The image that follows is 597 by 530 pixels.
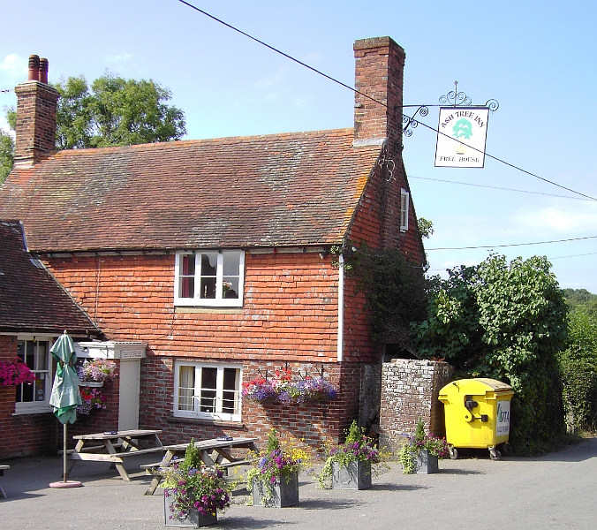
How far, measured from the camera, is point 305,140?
19.7 m

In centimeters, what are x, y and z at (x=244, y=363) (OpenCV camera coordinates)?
(-117, 213, 1675)

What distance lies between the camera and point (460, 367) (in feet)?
56.1

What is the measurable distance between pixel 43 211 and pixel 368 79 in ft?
29.9

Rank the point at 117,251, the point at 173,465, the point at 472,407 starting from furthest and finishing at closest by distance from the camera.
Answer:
1. the point at 117,251
2. the point at 472,407
3. the point at 173,465

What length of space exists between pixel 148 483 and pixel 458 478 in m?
5.40

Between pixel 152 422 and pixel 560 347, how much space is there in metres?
9.23

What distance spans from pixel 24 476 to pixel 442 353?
8.77 m

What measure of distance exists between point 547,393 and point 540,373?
1551mm

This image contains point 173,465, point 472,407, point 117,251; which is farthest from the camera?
point 117,251

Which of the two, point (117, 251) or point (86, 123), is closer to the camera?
point (117, 251)

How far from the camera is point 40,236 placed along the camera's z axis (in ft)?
63.6

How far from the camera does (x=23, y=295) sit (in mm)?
17312

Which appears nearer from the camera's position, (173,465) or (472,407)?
(173,465)

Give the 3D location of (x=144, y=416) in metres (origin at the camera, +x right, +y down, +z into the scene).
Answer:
(-3.51, 3.45, 17.66)

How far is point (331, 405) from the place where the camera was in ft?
51.8

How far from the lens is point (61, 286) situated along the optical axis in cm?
1880

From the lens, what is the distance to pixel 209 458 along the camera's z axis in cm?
1332

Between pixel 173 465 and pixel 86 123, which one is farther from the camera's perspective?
pixel 86 123

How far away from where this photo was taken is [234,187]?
18719mm

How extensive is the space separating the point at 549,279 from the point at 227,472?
307 inches

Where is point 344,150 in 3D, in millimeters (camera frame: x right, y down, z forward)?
(1110, -2738, 18578)

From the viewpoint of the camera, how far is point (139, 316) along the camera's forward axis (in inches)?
707
